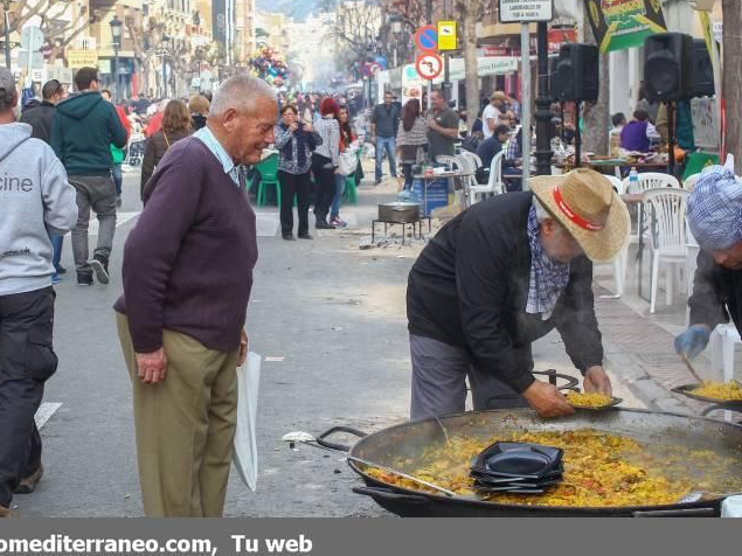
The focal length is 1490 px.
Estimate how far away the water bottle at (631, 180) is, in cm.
1524.2
